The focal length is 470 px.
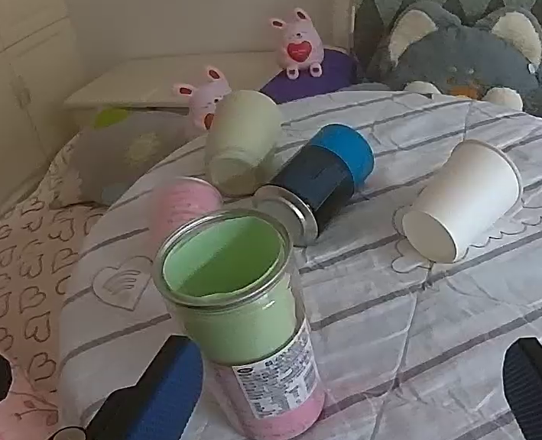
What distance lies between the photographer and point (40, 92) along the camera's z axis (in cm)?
192.0

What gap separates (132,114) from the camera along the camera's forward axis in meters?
1.412

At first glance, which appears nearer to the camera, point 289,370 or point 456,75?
point 289,370

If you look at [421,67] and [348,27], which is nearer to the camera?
[421,67]

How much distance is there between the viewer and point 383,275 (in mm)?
358

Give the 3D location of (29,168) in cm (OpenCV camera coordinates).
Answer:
(-111.4, -23.0, 195.2)

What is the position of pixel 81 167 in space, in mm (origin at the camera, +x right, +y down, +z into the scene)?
(-592, -159, 1378)

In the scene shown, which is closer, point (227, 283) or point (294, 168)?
point (227, 283)

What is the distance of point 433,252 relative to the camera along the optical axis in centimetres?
34.9

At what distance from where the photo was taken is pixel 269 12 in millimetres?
1511

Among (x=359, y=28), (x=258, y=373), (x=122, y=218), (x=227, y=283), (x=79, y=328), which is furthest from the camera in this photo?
(x=359, y=28)

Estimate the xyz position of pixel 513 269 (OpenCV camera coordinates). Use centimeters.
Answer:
(18.6, 3.9, 32.9)

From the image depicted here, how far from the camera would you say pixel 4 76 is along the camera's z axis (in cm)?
173.5

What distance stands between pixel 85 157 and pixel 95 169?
0.075 m

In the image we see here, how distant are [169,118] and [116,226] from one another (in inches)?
35.71

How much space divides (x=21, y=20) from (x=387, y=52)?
5.302 feet

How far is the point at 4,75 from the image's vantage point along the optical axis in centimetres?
173.6

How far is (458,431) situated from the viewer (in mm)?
241

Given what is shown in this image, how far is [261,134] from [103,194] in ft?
3.214

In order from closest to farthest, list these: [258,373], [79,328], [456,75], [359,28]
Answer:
[258,373] < [79,328] < [456,75] < [359,28]

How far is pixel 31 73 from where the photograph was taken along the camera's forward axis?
1860 millimetres

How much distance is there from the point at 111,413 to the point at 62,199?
4.830 ft

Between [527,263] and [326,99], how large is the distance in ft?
1.250
